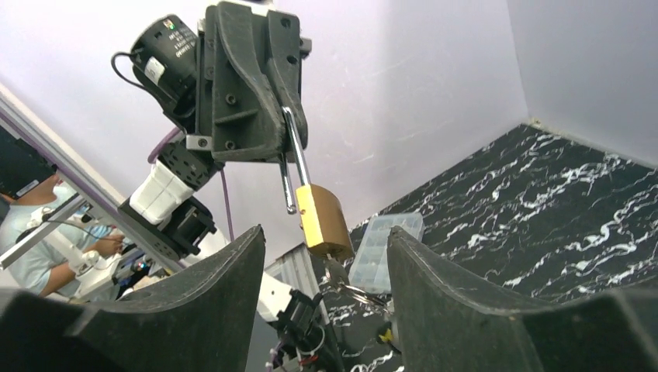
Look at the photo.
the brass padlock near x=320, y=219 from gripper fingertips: 0.023 m.
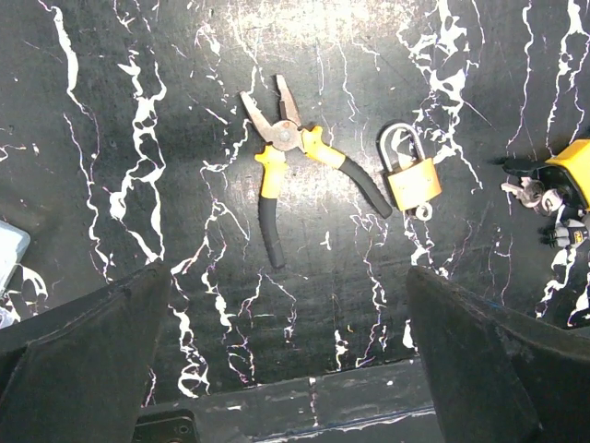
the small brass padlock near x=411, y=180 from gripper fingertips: 0.187 m.
